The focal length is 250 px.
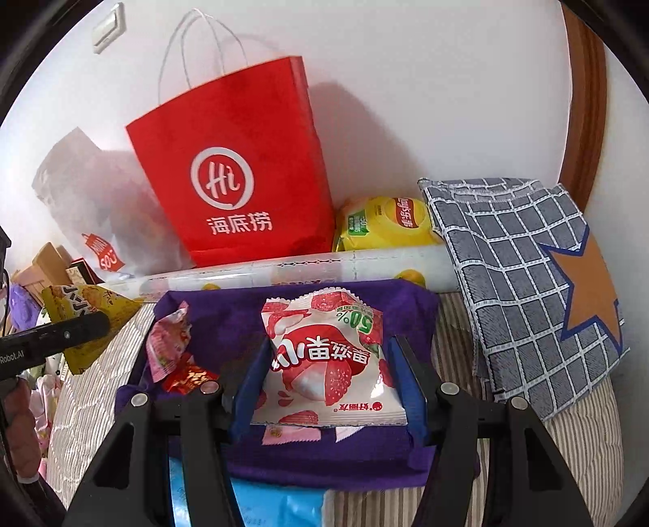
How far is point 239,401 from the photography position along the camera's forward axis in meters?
0.072

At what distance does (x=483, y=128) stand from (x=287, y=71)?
304 millimetres

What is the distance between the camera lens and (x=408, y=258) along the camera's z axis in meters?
0.274

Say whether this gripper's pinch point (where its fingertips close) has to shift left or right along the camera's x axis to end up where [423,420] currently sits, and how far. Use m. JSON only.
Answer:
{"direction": "right", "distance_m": 0.030}

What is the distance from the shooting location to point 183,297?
305 mm

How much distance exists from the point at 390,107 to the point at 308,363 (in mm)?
342

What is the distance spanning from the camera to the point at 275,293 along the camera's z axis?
0.952 feet

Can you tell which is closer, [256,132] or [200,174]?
[256,132]

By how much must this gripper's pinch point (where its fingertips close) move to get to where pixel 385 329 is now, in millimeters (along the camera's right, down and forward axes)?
(57, 19, 120)

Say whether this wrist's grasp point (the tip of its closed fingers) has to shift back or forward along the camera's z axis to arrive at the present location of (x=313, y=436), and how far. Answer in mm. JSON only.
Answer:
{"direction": "forward", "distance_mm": 52}

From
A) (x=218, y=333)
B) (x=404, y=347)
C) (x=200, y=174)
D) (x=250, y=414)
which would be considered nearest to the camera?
(x=250, y=414)

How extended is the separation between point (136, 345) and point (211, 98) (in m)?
0.313

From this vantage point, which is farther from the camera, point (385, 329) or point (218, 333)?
point (218, 333)

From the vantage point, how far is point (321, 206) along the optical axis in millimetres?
282

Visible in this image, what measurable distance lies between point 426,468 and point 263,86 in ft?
1.128

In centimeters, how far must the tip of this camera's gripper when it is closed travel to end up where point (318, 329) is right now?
3.0

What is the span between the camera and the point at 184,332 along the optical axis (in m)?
0.258

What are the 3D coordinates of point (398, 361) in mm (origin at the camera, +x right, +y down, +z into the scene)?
(29, 36, 97)

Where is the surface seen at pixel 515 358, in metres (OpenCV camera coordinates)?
(0.166, 0.074, 0.168)

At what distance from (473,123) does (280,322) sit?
1.268 feet

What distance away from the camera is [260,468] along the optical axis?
0.515ft

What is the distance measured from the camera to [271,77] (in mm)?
166

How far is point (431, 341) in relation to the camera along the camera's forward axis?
0.252 meters

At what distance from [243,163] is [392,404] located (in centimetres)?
25.8

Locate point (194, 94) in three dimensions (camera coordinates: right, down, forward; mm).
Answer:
(-137, -184, 176)

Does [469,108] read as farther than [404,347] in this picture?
Yes

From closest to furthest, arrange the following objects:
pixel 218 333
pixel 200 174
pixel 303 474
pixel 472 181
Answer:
pixel 303 474, pixel 200 174, pixel 218 333, pixel 472 181
